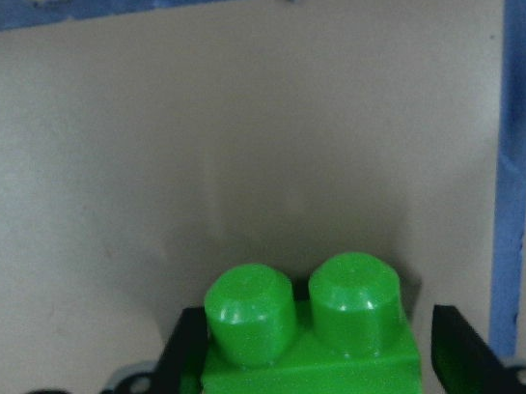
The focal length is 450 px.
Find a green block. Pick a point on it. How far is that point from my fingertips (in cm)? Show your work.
Where the fingertips would meet: pixel (317, 324), depth ≈ 16.0 cm
Green block: pixel (344, 341), depth ≈ 12.4 cm
Forward = object depth - fingertip depth = 12.4 - 16.0 = -3.6 cm
Right of the fingertips ≈ 0.5 cm
Down from the fingertips ≈ -0.8 cm
Distance = √(forward² + right² + down²) = √((-3.6)² + 0.5² + (-0.8)²) = 3.7 cm
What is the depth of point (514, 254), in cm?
14.7
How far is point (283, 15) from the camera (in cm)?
12.2
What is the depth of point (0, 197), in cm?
14.3
